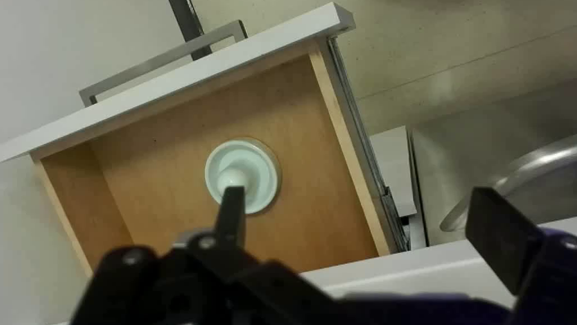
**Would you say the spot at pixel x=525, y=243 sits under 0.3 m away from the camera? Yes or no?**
Yes

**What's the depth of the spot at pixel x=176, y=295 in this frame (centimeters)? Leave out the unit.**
11.3

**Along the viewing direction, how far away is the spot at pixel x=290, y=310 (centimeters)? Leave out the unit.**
8.3

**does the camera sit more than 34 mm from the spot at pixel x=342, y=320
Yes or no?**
Yes

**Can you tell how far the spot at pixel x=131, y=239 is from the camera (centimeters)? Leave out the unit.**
66.4

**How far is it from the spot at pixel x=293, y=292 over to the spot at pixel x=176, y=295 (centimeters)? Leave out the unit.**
4.0

